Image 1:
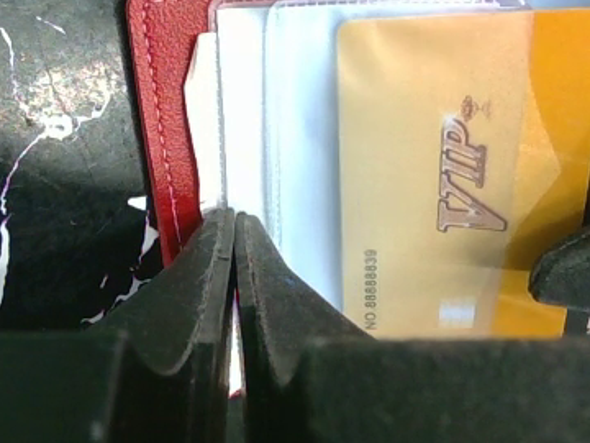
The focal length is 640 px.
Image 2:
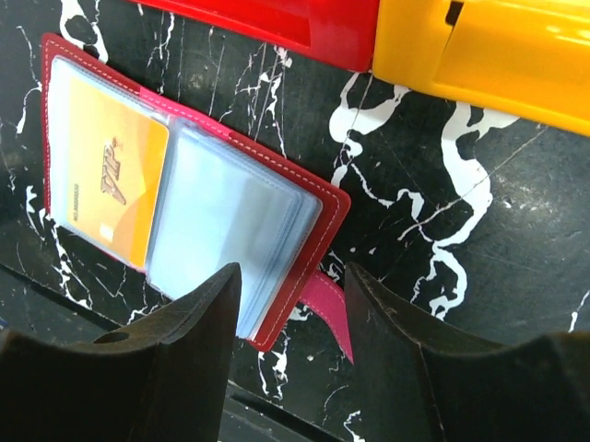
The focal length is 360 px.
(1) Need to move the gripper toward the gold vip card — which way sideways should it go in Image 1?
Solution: Right
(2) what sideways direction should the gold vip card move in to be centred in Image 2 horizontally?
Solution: Right
